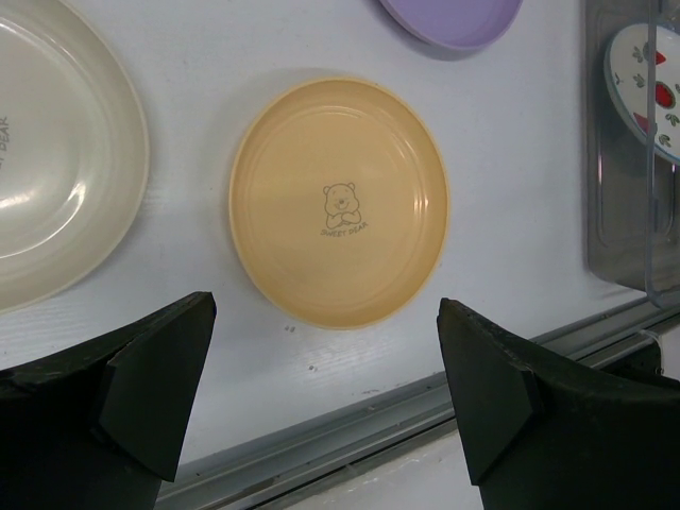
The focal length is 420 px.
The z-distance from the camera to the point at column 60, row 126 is 26cm.
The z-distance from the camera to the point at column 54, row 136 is 26cm.
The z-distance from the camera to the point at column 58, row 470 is 7cm.
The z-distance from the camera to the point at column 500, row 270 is 45cm.
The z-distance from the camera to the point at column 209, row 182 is 30cm.
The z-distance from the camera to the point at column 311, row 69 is 33cm.
